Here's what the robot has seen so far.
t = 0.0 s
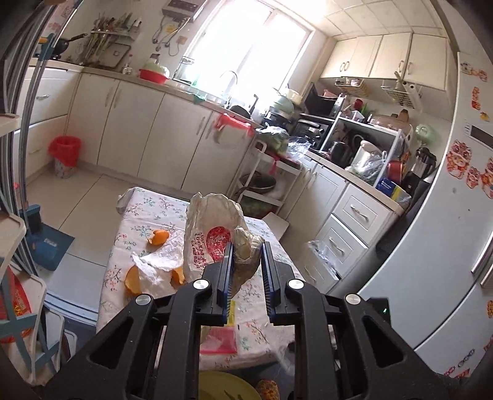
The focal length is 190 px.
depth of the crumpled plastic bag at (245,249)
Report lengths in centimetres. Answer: It's about 11.4 cm away.
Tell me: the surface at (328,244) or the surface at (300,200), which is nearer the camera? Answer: The surface at (328,244).
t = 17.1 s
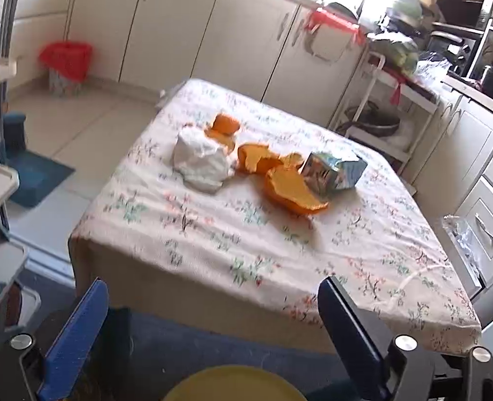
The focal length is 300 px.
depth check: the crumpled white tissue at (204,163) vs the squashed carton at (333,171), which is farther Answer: The squashed carton is the more distant one.
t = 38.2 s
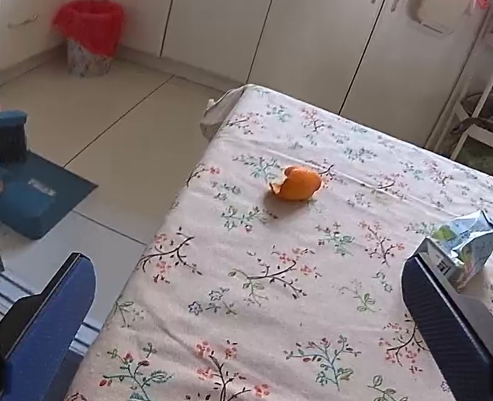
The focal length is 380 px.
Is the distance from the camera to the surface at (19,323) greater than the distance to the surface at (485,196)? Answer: no
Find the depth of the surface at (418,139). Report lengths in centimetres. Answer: 136.3 cm or so.
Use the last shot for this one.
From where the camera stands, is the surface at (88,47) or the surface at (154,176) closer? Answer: Going with the surface at (154,176).
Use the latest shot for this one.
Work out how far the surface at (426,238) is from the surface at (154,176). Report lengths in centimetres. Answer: My estimate is 80.8 cm.
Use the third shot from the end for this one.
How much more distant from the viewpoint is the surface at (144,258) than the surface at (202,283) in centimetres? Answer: My estimate is 24.3 cm.
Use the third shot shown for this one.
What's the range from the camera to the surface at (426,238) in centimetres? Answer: It's about 31.6 cm away.
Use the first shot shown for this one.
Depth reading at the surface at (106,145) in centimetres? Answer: Close to 108.8 cm.
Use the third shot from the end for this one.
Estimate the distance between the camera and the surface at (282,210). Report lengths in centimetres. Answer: I'd say 147.8 cm.
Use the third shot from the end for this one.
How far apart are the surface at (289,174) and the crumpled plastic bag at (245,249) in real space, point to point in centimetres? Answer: Around 143.2 cm, point to point.
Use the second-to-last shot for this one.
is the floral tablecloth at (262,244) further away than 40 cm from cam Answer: no
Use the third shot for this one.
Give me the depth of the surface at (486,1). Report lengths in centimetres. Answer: 93.2 cm or so.
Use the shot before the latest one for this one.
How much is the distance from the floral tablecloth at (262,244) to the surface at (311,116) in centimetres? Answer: Somewhere around 131.2 cm.
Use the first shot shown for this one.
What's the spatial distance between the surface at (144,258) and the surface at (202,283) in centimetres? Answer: About 31.0 cm apart.
